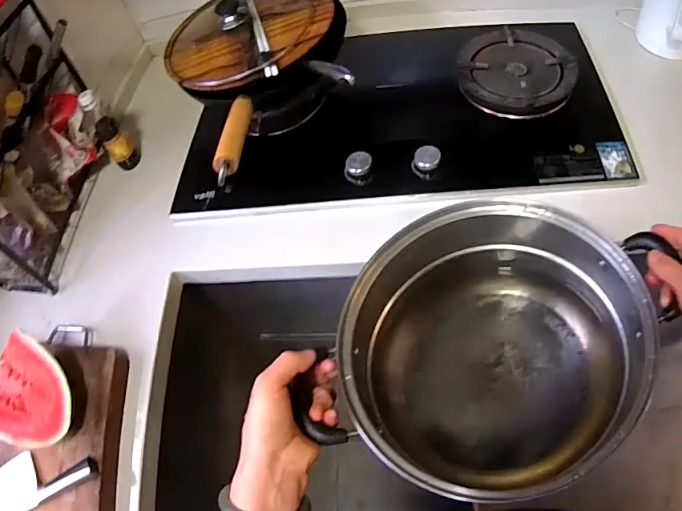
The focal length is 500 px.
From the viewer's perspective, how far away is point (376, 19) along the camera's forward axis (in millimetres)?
1031

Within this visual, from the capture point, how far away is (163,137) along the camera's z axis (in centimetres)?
96.1

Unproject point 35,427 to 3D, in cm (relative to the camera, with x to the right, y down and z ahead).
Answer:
(-44.4, 24.9, 57.7)

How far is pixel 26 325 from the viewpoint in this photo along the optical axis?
2.574 feet

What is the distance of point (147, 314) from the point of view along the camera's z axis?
29.44 inches

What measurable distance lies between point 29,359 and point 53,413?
0.290 ft

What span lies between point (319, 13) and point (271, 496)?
713mm

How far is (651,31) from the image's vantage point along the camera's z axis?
30.65 inches

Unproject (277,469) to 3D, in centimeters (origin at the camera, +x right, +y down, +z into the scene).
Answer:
(-5.2, 16.1, 34.7)

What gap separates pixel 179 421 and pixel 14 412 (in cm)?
51.9

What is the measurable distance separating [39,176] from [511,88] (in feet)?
2.937

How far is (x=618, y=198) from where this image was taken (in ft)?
2.205

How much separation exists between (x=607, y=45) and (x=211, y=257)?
0.876m

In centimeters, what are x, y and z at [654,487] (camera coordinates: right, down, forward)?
(81.9, 66.3, 104.0)

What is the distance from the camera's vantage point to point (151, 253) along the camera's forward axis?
80.6 cm

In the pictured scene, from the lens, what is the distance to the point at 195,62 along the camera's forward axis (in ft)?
2.480

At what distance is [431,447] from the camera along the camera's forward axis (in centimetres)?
46.8
